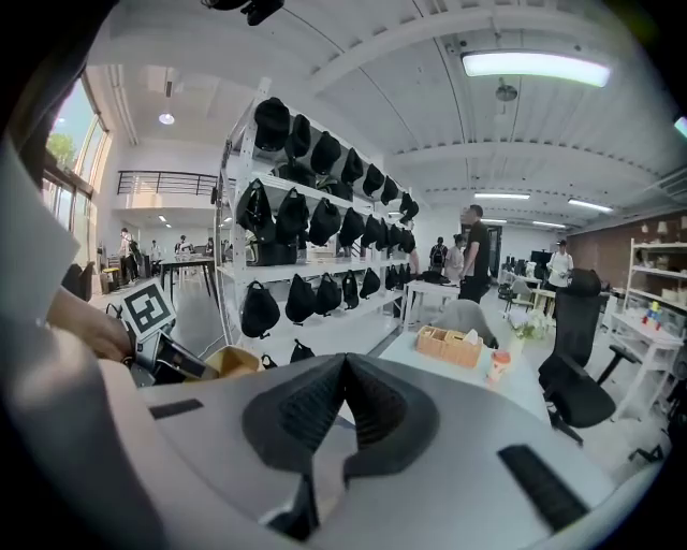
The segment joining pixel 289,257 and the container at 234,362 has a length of 778 millimetres.
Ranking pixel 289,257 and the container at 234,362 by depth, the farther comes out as pixel 289,257.
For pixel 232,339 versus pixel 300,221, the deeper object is pixel 232,339.
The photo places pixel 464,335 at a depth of 676 millimetres.
